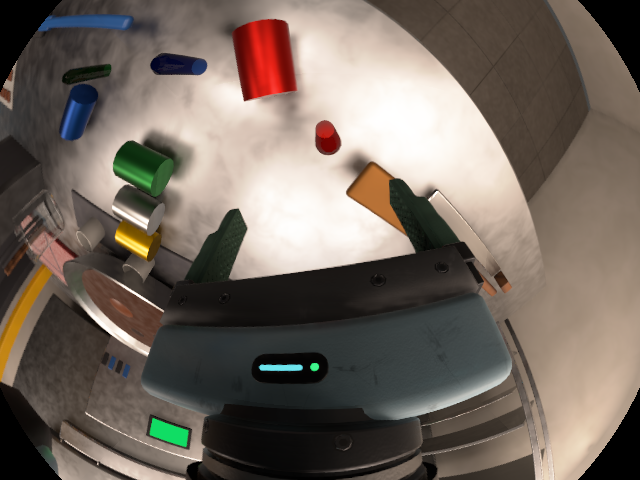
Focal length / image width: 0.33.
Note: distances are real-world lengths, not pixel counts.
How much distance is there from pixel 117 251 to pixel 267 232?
1.497ft

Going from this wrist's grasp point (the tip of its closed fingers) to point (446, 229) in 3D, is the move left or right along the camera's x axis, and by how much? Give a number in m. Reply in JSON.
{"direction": "right", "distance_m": 0.064}

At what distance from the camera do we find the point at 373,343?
0.146 feet

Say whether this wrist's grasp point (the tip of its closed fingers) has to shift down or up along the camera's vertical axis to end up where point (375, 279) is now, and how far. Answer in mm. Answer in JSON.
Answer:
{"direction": "down", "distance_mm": 37}

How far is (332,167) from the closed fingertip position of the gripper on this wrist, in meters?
0.171

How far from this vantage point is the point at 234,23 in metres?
0.156

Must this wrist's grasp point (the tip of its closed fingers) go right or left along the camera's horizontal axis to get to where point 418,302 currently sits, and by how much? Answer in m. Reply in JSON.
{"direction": "right", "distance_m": 0.031}

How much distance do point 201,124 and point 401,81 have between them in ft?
0.946

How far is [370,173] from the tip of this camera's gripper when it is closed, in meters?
0.137

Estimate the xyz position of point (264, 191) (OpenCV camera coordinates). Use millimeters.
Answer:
(-88, -77, 322)

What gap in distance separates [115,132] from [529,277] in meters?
1.250

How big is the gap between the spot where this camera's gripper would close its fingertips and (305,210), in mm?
197

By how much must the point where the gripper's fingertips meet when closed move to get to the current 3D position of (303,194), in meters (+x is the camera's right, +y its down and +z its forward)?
(-0.021, -0.046, 0.177)

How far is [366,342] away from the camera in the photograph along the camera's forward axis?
0.045 meters

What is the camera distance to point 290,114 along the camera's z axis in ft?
0.817

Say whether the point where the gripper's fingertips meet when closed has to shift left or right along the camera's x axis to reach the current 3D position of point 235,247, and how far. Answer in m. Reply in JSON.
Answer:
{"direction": "left", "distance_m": 0.052}

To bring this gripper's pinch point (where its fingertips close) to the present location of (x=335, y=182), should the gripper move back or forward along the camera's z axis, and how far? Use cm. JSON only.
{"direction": "forward", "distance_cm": 16.5}

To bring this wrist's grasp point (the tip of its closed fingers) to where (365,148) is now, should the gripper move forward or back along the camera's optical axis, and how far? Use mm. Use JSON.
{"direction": "forward", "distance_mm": 130}

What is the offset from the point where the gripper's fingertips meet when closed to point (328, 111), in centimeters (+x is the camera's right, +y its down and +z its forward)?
(1.6, -14.5, 9.7)

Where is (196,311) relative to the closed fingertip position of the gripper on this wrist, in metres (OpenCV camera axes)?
(-0.038, 0.051, -0.088)
